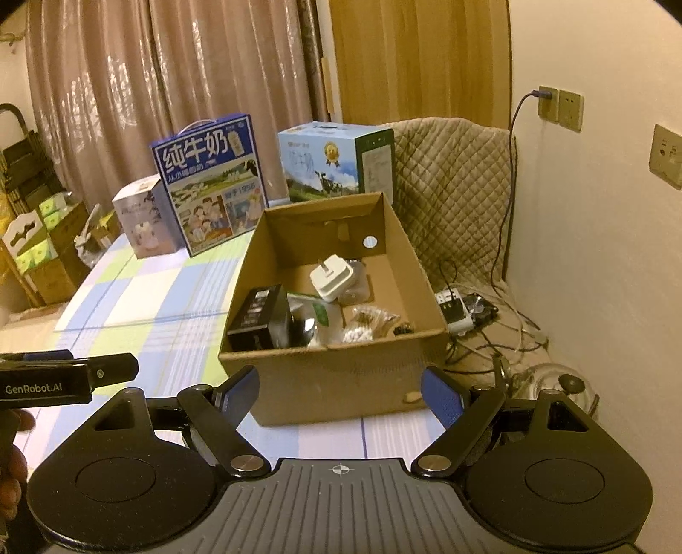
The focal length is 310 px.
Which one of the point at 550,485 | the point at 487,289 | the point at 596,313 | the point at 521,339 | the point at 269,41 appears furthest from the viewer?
the point at 269,41

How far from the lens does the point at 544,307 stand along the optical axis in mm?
771

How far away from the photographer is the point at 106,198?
1.527 m

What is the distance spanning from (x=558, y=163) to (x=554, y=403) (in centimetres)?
78.4

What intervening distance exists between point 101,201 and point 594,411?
94.04 inches

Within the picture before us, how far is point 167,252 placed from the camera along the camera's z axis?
70.8cm

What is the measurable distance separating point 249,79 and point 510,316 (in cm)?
153.2

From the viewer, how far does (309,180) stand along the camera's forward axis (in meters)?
0.734

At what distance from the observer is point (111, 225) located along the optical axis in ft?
3.640

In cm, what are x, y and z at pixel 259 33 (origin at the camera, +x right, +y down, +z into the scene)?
(-38.6, -125.9, 111.3)

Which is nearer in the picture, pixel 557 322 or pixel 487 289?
pixel 557 322

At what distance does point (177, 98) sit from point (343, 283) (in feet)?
4.971

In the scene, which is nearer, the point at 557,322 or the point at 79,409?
the point at 79,409

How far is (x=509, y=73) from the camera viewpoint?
644mm

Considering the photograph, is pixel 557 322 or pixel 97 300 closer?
pixel 97 300

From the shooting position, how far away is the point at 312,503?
1.83 inches

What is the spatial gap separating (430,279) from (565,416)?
90.6 cm

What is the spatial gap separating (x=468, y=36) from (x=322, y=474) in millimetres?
957

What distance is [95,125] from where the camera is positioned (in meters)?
1.233

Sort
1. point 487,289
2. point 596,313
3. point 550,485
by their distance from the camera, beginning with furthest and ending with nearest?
point 487,289, point 596,313, point 550,485

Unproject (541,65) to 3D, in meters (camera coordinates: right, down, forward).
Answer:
(0.496, -0.568, 0.513)

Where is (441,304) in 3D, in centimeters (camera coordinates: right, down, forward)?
(25.7, 2.3, 78.5)

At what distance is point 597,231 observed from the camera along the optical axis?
1.674 feet
